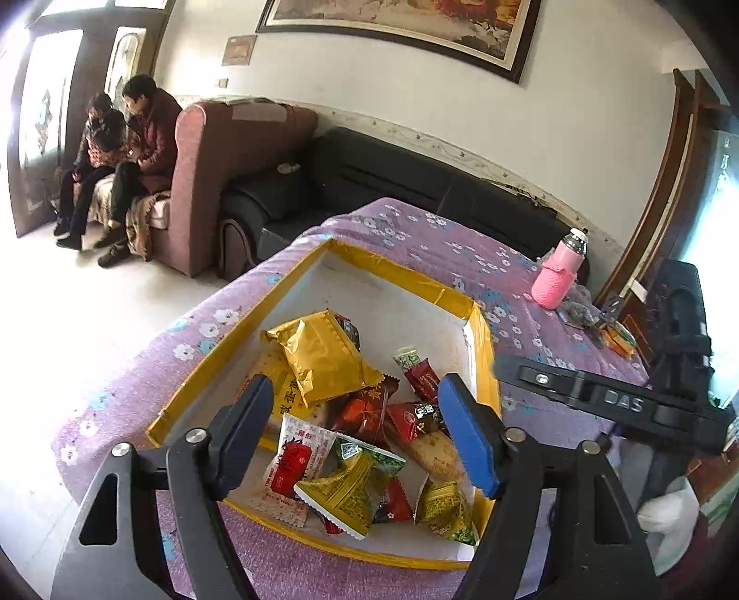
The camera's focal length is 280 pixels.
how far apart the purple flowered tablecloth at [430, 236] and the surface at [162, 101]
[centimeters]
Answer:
About 156.3 centimetres.
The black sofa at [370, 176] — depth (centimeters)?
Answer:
152.5 centimetres.
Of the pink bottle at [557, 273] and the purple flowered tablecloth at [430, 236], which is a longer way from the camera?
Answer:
My answer is the purple flowered tablecloth.
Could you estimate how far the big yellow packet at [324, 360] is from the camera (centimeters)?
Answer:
20.2 centimetres or so.
